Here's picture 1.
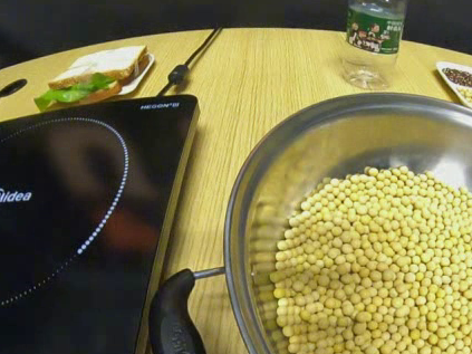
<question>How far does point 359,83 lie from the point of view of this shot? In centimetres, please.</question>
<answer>40.8 centimetres</answer>
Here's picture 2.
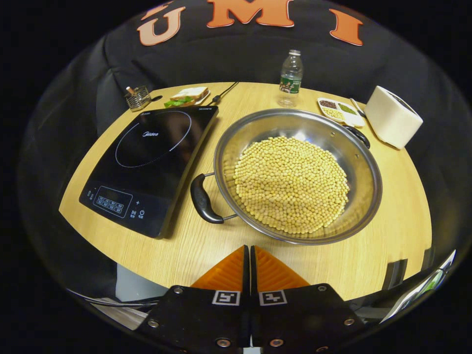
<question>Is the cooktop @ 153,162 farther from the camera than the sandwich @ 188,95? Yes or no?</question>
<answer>No</answer>
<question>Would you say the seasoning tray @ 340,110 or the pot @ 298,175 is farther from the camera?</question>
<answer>The seasoning tray</answer>
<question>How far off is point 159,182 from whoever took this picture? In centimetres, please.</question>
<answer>24.3 centimetres</answer>
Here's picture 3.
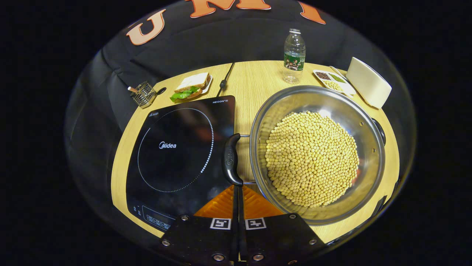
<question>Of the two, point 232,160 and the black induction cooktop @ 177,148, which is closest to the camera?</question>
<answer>Point 232,160</answer>
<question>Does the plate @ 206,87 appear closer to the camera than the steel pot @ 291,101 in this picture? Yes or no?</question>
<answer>No</answer>
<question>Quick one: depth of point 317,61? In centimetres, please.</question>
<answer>40.4 centimetres</answer>
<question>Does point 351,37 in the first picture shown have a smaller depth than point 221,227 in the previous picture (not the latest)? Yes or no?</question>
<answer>No</answer>
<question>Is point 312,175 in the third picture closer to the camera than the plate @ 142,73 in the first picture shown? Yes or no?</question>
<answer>Yes</answer>
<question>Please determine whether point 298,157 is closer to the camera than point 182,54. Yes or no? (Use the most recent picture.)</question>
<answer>Yes</answer>
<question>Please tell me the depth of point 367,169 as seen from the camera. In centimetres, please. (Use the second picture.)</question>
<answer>20.6 centimetres</answer>
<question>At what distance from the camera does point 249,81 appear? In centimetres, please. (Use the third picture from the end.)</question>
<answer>43.7 centimetres</answer>
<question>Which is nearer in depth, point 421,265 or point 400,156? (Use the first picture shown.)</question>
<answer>Point 421,265</answer>
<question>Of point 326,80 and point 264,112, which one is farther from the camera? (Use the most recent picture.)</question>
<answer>Point 326,80</answer>
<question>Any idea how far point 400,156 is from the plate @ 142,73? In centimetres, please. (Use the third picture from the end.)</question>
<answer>34.1 centimetres</answer>
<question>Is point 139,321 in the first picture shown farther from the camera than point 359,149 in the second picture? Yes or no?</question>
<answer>No</answer>
